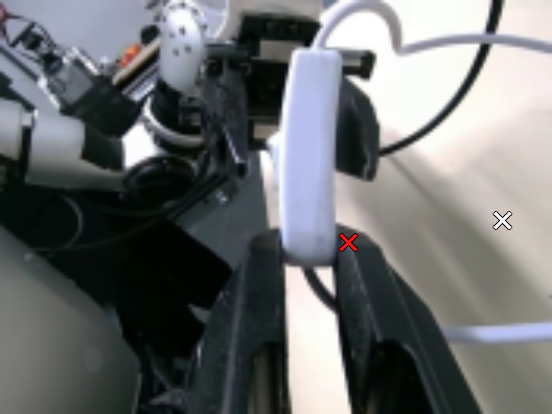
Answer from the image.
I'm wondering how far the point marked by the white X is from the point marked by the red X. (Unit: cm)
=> Around 17.6 cm.
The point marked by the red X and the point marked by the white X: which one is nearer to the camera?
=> The point marked by the red X.
